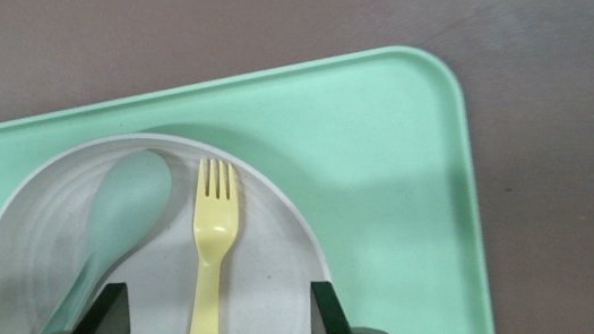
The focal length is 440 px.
(1) Please tell me if, in the camera image, the end effector must shift up or down to be aimed at the off-white plate at <274, 302>.
Solution: Down
(2) Is the grey-green spoon at <115, 217> left or right of the robot hand?
Solution: Left
(3) Which is nearer to the fingertips of the gripper, the light-green tray at <381, 161> or the pale-yellow fork at <213, 263>?
Solution: The pale-yellow fork
(4) So is the off-white plate at <274, 302> left of the fingers, or right of them?
Solution: Right
